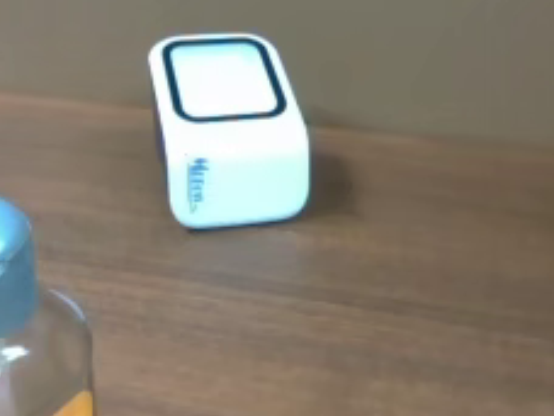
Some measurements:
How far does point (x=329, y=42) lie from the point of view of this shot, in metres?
~0.608 metres
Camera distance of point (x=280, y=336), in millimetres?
~411 millimetres
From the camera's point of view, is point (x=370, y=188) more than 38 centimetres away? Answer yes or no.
yes
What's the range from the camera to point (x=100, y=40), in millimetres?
~645 millimetres
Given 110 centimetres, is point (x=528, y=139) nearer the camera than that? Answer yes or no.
yes
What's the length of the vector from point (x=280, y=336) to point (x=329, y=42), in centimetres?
~28.0 centimetres
